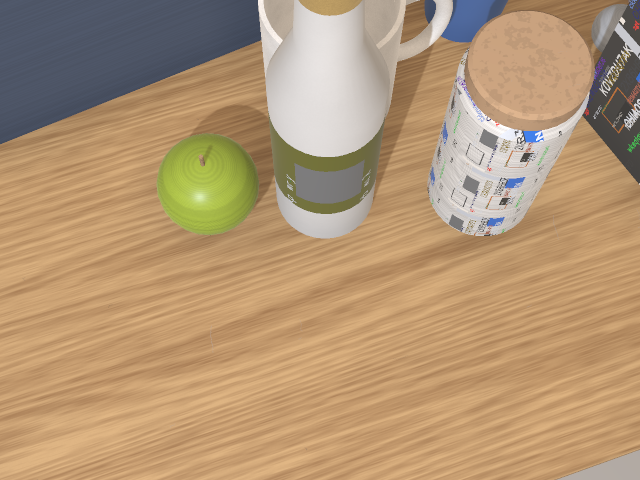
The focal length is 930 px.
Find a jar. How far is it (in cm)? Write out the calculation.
Location: (508, 119)
Edges: (452, 92), (559, 152)
Size in pixels = √((559 − 452)² + (152 − 92)²) = 123 px
Physical size ≈ 6.2 cm
Depth = focal length × physical size ÷ size in pixels = 930 × 6.2 ÷ 123 = 46.9 cm
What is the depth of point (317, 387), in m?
0.534
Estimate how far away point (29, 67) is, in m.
0.532
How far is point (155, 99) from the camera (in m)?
0.599
